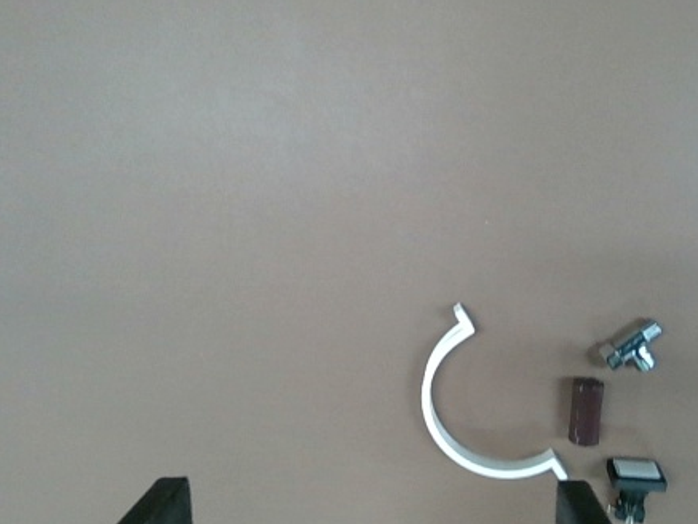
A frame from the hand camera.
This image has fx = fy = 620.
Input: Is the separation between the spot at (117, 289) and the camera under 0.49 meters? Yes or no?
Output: No.
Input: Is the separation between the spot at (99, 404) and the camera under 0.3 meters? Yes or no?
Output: No.
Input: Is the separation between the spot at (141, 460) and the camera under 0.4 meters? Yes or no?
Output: No.
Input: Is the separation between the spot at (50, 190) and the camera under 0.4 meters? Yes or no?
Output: No.
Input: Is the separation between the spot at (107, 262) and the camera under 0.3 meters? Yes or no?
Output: No.
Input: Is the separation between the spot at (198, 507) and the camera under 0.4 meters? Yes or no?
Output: No.
